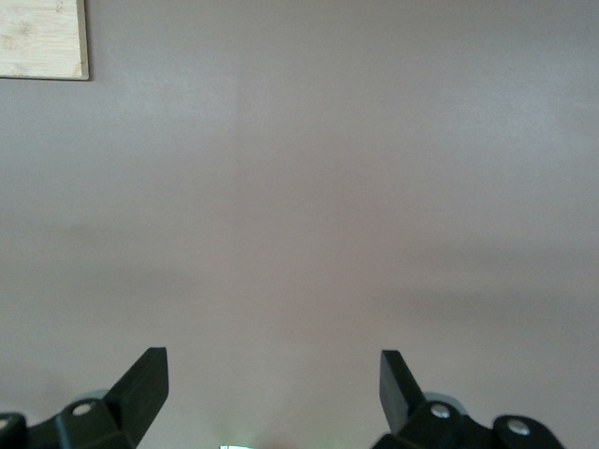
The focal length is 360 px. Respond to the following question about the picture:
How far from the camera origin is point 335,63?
517mm

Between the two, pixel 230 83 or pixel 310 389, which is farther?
pixel 310 389

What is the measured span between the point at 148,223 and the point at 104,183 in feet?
0.31

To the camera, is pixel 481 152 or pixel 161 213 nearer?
pixel 481 152

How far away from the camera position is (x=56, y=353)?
65.0 cm

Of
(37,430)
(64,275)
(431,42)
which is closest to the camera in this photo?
(37,430)

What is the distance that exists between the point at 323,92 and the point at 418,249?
278 millimetres

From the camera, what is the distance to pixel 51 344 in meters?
0.65

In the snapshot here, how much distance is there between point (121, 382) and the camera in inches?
4.75

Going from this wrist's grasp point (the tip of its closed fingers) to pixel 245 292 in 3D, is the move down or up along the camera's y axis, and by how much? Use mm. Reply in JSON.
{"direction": "down", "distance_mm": 50}

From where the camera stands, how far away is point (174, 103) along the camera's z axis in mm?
545

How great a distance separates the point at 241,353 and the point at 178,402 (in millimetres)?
161

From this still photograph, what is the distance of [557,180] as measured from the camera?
52.6 centimetres

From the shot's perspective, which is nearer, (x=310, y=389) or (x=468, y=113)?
(x=468, y=113)

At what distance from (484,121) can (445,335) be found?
0.34m

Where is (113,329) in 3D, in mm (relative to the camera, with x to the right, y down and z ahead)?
(-331, 183, 632)

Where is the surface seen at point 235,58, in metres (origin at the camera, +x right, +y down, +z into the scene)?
(-0.097, -0.244, 0.525)

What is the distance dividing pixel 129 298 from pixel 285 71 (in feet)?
1.49

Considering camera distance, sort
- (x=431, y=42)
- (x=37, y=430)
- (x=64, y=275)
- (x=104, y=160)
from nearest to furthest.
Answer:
(x=37, y=430) < (x=431, y=42) < (x=104, y=160) < (x=64, y=275)

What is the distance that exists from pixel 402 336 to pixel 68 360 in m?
0.60

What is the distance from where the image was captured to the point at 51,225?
0.60 m

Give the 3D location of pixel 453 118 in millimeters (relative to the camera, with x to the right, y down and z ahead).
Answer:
(219, -155, 520)

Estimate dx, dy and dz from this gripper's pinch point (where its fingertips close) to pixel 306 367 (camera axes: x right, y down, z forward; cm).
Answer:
(1.9, 18.2, 45.5)

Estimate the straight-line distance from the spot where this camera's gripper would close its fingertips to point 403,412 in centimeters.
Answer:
6.4

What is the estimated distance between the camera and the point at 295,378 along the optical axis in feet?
2.05

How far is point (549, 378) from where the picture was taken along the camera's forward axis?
0.59m

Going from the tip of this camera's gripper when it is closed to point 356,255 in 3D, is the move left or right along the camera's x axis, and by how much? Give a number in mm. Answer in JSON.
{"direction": "right", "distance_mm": 96}
